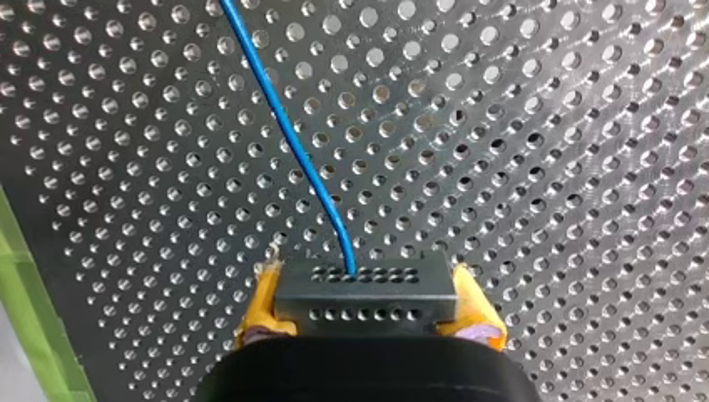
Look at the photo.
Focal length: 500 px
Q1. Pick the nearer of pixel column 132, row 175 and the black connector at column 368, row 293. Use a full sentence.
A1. Out of pixel column 132, row 175 and the black connector at column 368, row 293, closest to the camera is the black connector at column 368, row 293.

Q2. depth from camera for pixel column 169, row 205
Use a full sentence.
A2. From the viewpoint of this photo, pixel column 169, row 205 is 32.5 cm away.

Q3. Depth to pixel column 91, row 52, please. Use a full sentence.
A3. From the viewpoint of this photo, pixel column 91, row 52 is 28.7 cm away.

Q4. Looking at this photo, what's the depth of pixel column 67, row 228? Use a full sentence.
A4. The distance from the camera to pixel column 67, row 228 is 34.0 cm.

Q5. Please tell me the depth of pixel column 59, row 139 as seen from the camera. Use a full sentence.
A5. In this image, the depth of pixel column 59, row 139 is roughly 31.3 cm.

